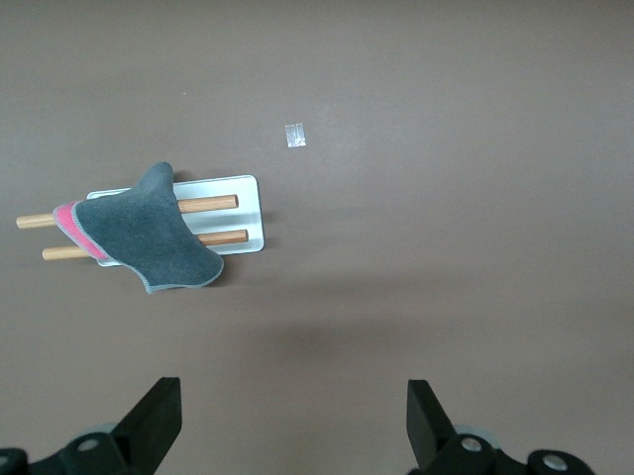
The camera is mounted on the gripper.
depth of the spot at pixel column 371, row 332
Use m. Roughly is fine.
I'd estimate 0.55m.
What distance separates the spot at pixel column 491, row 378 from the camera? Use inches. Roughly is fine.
22in from the camera.
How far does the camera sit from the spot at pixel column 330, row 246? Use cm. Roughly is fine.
Roughly 54cm.
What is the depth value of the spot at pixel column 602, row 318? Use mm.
Around 538mm.
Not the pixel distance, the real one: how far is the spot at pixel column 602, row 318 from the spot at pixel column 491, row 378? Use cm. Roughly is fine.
Roughly 18cm.
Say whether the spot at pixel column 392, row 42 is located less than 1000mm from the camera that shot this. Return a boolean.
True
